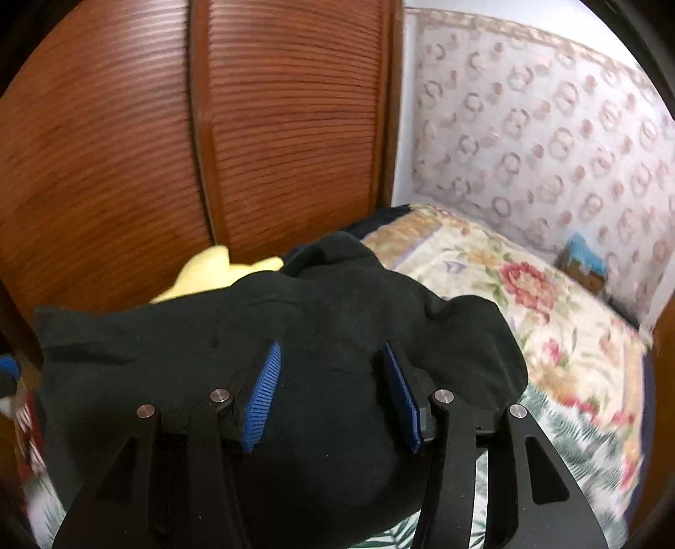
Which sits further from the lens, the spot at <220, 142> or the dark garment at <295, 338>?
=> spot at <220, 142>
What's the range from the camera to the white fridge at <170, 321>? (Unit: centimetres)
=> Not in this picture.
